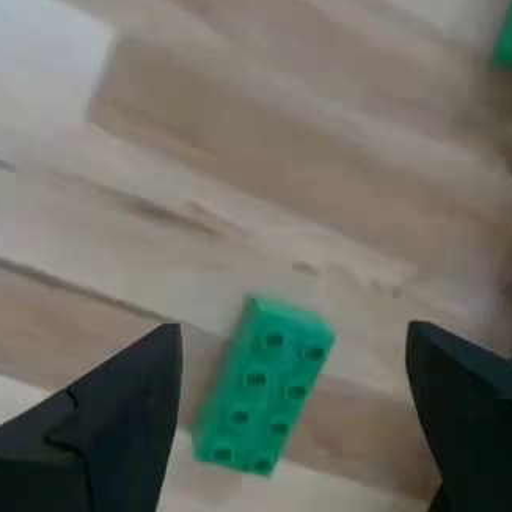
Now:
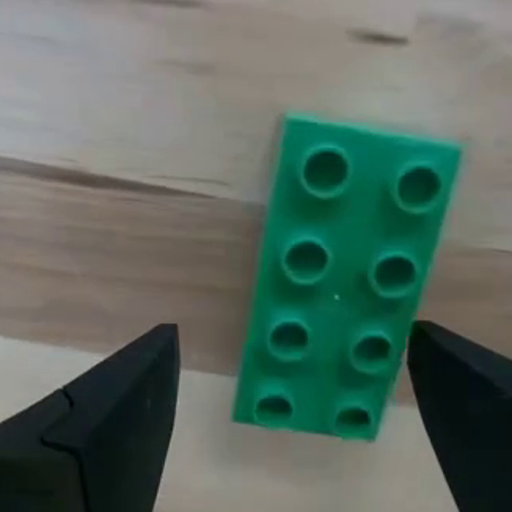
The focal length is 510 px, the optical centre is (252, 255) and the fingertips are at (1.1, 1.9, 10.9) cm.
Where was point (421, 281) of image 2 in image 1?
[307, 399]
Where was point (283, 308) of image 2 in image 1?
[239, 402]
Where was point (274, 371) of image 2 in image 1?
[226, 434]
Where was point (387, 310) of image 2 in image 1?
[290, 410]
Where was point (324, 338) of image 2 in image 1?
[256, 420]
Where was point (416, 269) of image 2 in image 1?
[306, 392]
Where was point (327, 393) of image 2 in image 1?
[251, 449]
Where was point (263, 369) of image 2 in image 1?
[219, 433]
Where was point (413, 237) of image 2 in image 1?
[307, 374]
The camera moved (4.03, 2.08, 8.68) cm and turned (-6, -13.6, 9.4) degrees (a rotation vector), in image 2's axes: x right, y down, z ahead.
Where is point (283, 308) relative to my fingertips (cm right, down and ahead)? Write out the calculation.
In image 1: (239, 402)
Lens distortion: small
Corrected for the turn = (239, 402) rotated by (6, 13.6, -9.4) degrees = (380, 339)
Parallax in x = 380 - 283 = 97 px
Pixels from centre = 380 - 252 = 128 px
Depth = (focal length * move right - pixels from centre * move ahead) / parallax = (510 * 4.03 - 128 * 8.68) / 97 = (2055.3 - 1111.04) / 97 = 944.26 / 97 = 9.7 cm
Right of the camera = (x - centre x) * depth / focal length = (283 - 252) * 9.7 / 510 = 0.6 cm
Down from the camera = (y - centre y) * depth / focal length = (308 - 255) * 9.7 / 510 = 1.0 cm
From the fingertips = (right, down, depth) - fingertips = (0.6, 1.0, 9.7) - (1.1, 1.9, 10.9) = (-0.5, -0.9, -1.2) cm
If I closed now, would that point be between the fingertips? maybe
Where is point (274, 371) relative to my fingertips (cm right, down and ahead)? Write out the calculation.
In image 1: (226, 434)
Lens distortion: small
Corrected for the turn = (226, 434) rotated by (6, 13.6, -9.4) degrees = (372, 371)
Parallax in x = 372 - 274 = 98 px
Pixels from centre = 372 - 252 = 120 px
Depth = (focal length * move right - pixels from centre * move ahead) / parallax = (510 * 4.03 - 120 * 8.68) / 98 = (2055.3 - 1041.6) / 98 = 1013.7 / 98 = 10.3 cm
Right of the camera = (x - centre x) * depth / focal length = (274 - 252) * 10.3 / 510 = 0.4 cm
Down from the camera = (y - centre y) * depth / focal length = (371 - 255) * 10.3 / 510 = 2.3 cm
From the fingertips = (right, down, depth) - fingertips = (0.4, 2.3, 10.3) - (1.1, 1.9, 10.9) = (-0.7, 0.4, -0.6) cm
If I closed now, would that point be between the fingertips? yes
